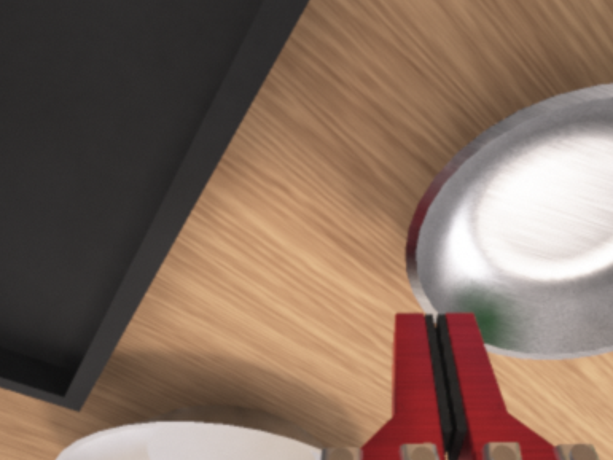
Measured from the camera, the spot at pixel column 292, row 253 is 6 inches away.
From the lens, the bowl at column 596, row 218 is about 5 inches away.
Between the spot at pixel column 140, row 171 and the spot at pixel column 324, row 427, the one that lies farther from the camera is the spot at pixel column 324, row 427.
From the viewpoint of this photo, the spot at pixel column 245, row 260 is 6 inches away.
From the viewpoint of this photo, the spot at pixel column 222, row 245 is 6 inches away.
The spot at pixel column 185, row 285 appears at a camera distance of 7 inches.
